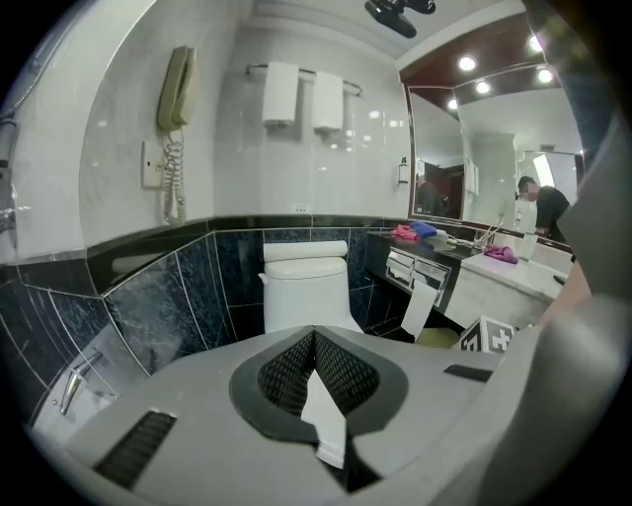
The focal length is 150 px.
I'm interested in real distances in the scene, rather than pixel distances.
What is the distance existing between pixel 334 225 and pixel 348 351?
728mm

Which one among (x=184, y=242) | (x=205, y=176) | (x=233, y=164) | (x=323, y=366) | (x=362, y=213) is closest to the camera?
(x=323, y=366)

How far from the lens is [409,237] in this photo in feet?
2.34

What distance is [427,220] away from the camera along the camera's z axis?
0.85 m

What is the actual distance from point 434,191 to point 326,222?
0.81 meters

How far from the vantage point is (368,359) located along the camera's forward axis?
0.06m

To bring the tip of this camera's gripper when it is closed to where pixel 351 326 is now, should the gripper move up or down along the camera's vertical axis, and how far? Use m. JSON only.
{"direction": "down", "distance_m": 0.316}

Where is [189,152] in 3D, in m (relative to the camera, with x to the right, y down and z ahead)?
(-0.366, -0.289, 0.316)

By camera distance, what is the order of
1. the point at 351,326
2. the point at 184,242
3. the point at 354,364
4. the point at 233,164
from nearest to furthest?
the point at 354,364
the point at 184,242
the point at 233,164
the point at 351,326

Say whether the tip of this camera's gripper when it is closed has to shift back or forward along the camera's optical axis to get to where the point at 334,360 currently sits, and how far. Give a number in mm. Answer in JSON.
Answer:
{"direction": "back", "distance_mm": 30}

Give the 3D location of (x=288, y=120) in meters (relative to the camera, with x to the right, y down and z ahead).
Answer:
(-0.096, -0.519, 0.479)

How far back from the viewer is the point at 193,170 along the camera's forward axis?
361 mm

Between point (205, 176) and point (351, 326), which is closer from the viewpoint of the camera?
point (205, 176)

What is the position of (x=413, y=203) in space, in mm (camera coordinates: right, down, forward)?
(681, -321, 880)

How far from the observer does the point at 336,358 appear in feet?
0.26

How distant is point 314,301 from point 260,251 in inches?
13.51

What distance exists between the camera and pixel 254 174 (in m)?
0.59

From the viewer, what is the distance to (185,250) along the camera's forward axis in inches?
13.38

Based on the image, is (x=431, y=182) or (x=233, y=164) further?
(x=431, y=182)

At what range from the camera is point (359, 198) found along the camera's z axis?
2.543 feet

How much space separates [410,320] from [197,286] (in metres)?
0.83

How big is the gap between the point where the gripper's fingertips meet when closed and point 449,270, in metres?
0.56

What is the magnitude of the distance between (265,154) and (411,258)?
78.3 centimetres

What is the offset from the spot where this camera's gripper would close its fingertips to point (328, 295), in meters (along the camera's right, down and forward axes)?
(0.058, 0.144, 0.515)

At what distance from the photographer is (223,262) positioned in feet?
2.12

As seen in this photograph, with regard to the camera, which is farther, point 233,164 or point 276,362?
point 233,164

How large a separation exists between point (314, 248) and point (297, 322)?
34.6 centimetres
